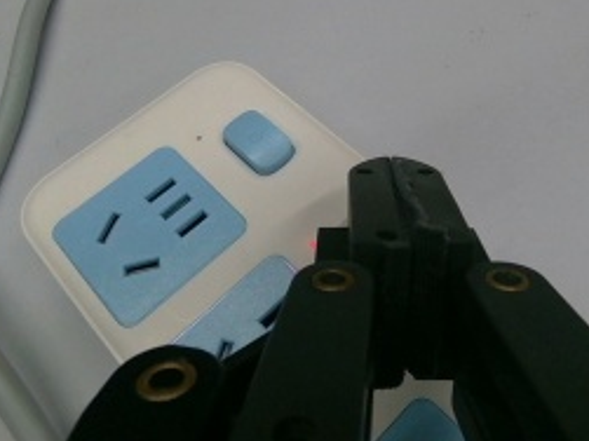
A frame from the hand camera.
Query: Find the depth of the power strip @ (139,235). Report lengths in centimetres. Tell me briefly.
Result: Along the camera's viewing axis, the power strip @ (139,235) is 12 cm out.
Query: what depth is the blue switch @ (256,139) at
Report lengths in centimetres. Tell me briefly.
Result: The distance between the lens and the blue switch @ (256,139) is 13 cm.
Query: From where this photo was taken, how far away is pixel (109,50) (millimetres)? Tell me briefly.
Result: The depth of pixel (109,50) is 191 mm.
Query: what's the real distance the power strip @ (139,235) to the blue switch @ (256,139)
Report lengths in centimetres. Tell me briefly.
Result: The estimated distance from the blue switch @ (256,139) to the power strip @ (139,235) is 4 cm.
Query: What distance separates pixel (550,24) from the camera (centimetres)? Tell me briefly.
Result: The depth of pixel (550,24) is 17 cm.
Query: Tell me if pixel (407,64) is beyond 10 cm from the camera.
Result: Yep.
